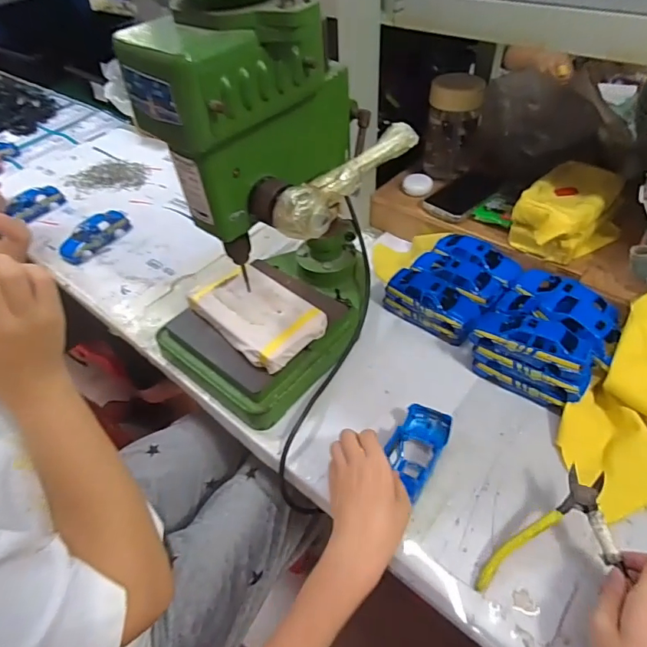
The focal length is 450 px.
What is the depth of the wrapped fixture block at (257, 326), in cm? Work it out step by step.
Edges: (196, 288), (284, 367)
Real span ≈ 15.4 cm
Span in the image = √((284 - 196)² + (367 - 288)²) = 118 px
Depth = focal length × real span / span in the image = 450 × 15.4 / 118 = 58.7 cm
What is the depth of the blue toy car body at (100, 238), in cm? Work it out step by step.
Edges: (61, 257), (124, 213)
Real span ≈ 14.1 cm
Span in the image = √((124 - 61)² + (257 - 213)²) = 77 px
Depth = focal length × real span / span in the image = 450 × 14.1 / 77 = 82.4 cm
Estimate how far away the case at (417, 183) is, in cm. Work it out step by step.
Edges: (401, 185), (434, 185)
Real span ≈ 5.5 cm
Span in the image = 434 - 401 = 33 px
Depth = focal length × real span / span in the image = 450 × 5.5 / 33 = 75.0 cm
